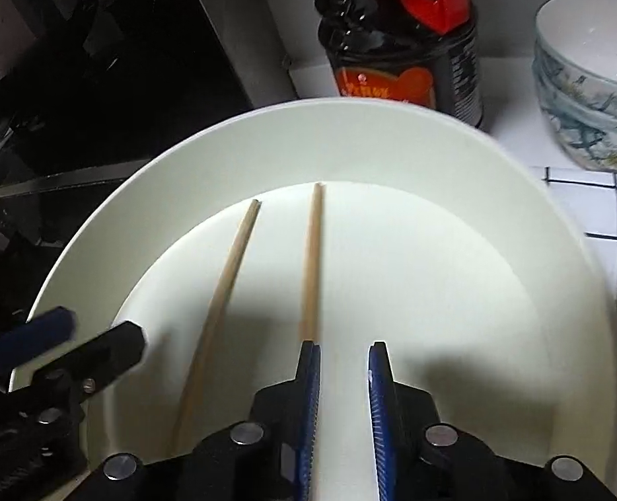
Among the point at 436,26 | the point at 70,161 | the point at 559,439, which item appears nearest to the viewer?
the point at 559,439

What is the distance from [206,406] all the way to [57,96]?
1.246 feet

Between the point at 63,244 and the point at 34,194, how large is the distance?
0.640ft

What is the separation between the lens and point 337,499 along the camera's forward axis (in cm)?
15.0

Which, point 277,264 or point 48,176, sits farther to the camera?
point 48,176

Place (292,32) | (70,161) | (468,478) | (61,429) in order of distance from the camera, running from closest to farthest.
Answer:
1. (468,478)
2. (61,429)
3. (292,32)
4. (70,161)

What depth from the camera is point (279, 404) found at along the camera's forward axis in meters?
0.086

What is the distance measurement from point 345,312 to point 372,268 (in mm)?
28

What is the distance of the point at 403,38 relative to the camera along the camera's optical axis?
0.195 metres

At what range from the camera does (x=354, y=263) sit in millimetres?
216

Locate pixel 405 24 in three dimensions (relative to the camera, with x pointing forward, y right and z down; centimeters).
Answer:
(19.1, 5.0, -12.3)

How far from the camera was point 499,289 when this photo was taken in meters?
0.179

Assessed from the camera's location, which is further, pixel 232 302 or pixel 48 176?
pixel 48 176

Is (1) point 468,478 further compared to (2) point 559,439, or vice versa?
(2) point 559,439

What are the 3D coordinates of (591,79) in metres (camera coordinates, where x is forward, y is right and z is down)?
(0.157, 0.142, -0.090)

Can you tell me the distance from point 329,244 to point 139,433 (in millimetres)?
153

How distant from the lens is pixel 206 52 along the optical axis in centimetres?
26.2

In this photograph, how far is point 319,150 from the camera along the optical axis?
23.4 cm

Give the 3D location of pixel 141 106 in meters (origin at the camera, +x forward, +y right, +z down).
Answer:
(0.326, -0.151, -0.128)

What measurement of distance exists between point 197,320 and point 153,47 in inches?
8.11

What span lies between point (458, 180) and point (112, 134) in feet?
1.119

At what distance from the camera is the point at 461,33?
190 mm

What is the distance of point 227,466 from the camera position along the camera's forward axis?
0.206 ft
